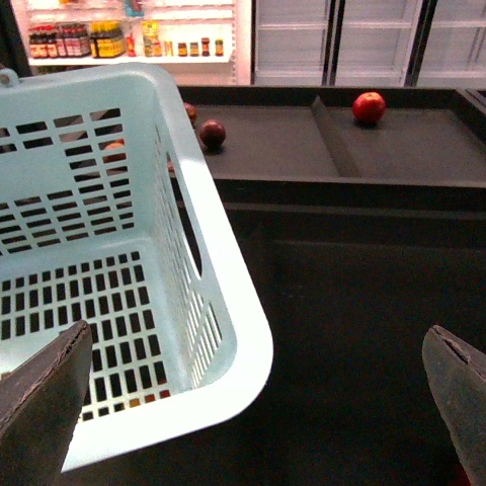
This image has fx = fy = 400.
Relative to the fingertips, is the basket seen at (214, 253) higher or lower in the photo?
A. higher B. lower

A. higher

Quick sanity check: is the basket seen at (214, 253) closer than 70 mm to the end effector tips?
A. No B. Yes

A. No

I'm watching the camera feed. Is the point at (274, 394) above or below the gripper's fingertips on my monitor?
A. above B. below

B. below

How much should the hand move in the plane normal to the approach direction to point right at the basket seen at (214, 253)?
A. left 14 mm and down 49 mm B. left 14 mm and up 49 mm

A. left 14 mm and down 49 mm

